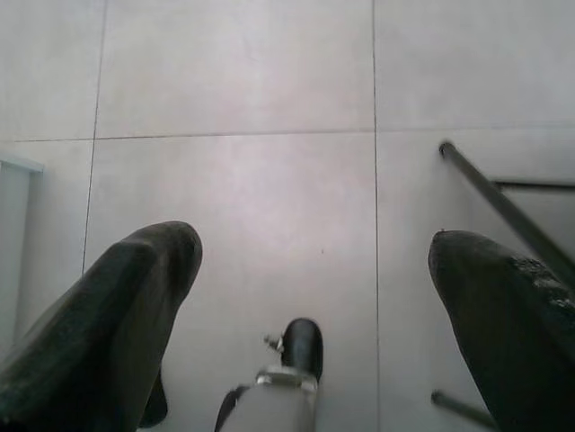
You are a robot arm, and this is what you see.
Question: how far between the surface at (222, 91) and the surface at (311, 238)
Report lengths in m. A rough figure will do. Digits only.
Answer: 0.33

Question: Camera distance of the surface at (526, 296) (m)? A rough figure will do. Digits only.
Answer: 0.06

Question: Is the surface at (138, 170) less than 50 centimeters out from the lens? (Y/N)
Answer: N

